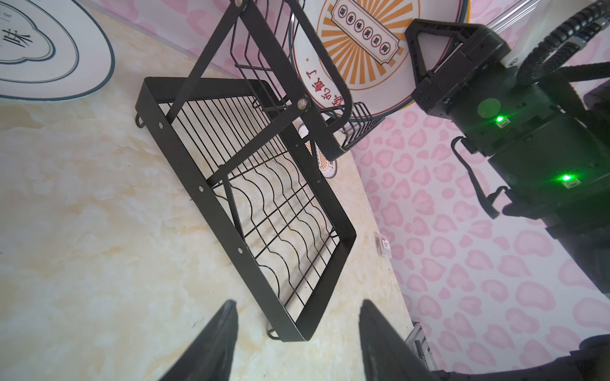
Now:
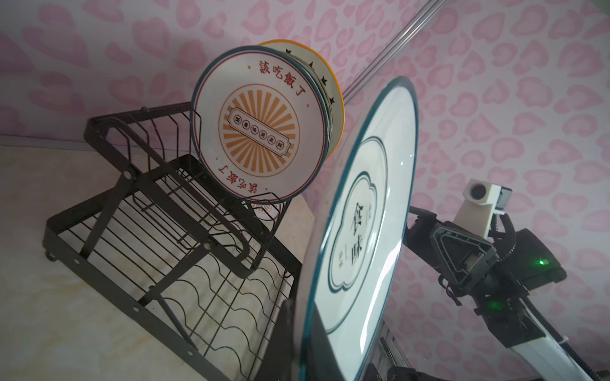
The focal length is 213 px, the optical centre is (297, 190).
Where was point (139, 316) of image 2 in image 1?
[201, 199]
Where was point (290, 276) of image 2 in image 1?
[336, 237]
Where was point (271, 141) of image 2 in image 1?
[375, 43]
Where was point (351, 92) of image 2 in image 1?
hidden
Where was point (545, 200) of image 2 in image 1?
out of view
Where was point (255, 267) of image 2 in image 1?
[345, 149]
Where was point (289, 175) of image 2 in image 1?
[386, 88]
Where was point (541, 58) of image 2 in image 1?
out of view
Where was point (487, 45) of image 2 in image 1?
out of view
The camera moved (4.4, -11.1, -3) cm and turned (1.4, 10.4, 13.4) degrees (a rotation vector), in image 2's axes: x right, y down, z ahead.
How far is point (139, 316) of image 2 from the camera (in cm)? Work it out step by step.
In image 1: (201, 199)
Lens distortion: small, but non-square pixels can throw off triangulation
Depth ≈ 29.9 cm
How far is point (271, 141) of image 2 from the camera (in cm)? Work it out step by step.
In image 1: (375, 43)
Lens distortion: small, but non-square pixels can throw off triangulation
Depth ≈ 30.7 cm
